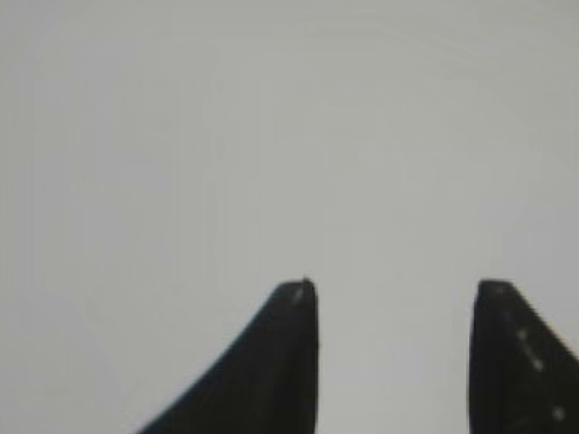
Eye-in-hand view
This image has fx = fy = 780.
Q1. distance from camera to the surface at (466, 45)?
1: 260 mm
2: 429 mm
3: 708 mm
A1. 2: 429 mm

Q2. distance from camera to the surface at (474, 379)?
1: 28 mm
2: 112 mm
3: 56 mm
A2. 2: 112 mm

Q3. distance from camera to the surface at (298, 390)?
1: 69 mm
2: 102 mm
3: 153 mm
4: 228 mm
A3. 2: 102 mm

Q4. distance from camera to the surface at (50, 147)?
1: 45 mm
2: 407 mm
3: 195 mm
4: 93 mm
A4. 2: 407 mm

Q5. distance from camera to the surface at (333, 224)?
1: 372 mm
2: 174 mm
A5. 1: 372 mm

